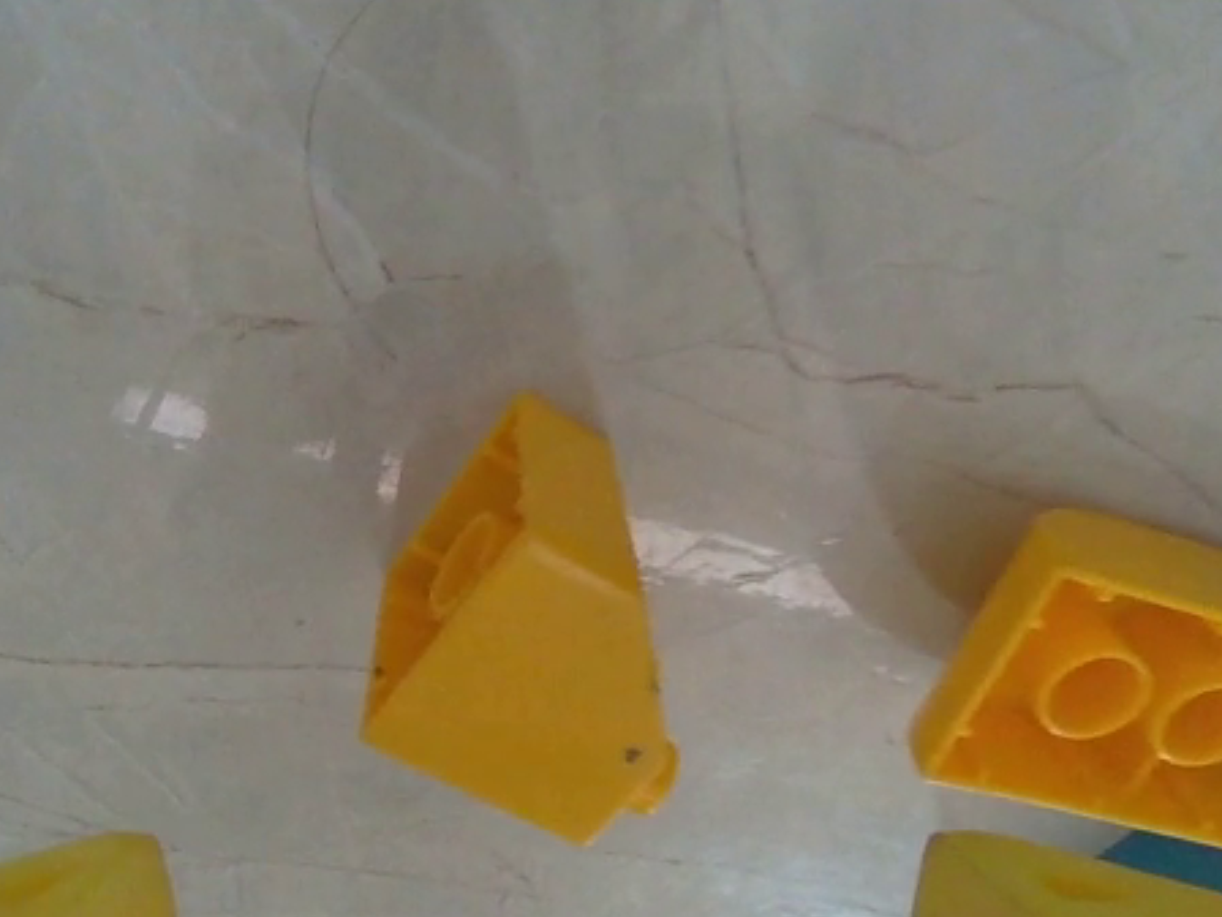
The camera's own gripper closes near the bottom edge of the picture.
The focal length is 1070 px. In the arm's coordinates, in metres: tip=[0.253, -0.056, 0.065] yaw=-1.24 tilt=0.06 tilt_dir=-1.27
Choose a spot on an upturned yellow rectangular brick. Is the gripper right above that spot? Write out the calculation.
Upturned yellow rectangular brick: pixel (1179, 692)
Spot straight below the gripper: (530, 751)
Error right in the image: about 0.075 m
Error up in the image: about -0.004 m
Image right, in the arm's axes = (cos(yaw), sin(yaw)) = (cos(-1.24), sin(-1.24)) = (0.325, -0.946)
Image up, in the arm's axes = (-sin(yaw), cos(yaw)) = (0.946, 0.325)
Move = error right * image right + error up * image up = 0.075 * (0.325, -0.946) + (-0.004) * (0.946, 0.325) = (0.021, -0.072) m
Target = tip + move = (0.253, -0.056) + (0.021, -0.072) = (0.274, -0.128) m
Distance to move = sqrt(0.021^2 + (-0.072)^2) = 0.075 m
Lined up (within 0.02 m)? 0.075 >= 0.02, so no
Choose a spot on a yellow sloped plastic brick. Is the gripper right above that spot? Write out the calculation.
Yellow sloped plastic brick: pixel (510, 619)
Spot straight below the gripper: (530, 751)
Error right in the image: about -0.002 m
Error up in the image: about 0.016 m
Image right, in the arm's axes = (cos(yaw), sin(yaw)) = (cos(-1.24), sin(-1.24)) = (0.325, -0.946)
Image up, in the arm's axes = (-sin(yaw), cos(yaw)) = (0.946, 0.325)
Move = error right * image right + error up * image up = -0.002 * (0.325, -0.946) + 0.016 * (0.946, 0.325) = (0.014, 0.007) m
Target = tip + move = (0.253, -0.056) + (0.014, 0.007) = (0.267, -0.049) m
Distance to move = sqrt(0.014^2 + 0.007^2) = 0.016 m
Lined up (within 0.02 m)? 0.016 < 0.02, so yes
